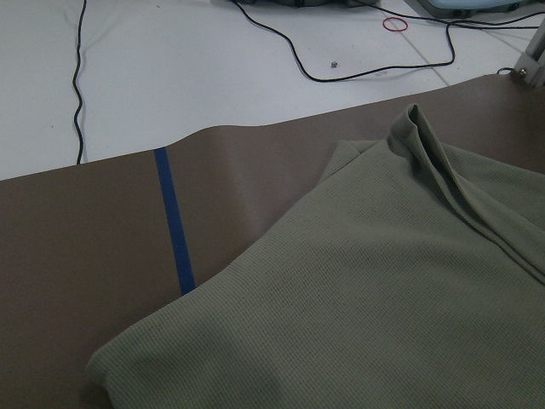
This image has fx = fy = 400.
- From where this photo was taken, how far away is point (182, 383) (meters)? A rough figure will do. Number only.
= 0.23
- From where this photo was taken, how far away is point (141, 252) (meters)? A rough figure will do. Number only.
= 0.29
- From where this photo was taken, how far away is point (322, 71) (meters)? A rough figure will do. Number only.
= 0.59
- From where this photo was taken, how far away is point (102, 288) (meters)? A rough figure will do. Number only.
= 0.27
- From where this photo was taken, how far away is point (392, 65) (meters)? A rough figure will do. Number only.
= 0.60
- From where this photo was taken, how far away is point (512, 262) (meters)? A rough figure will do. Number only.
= 0.29
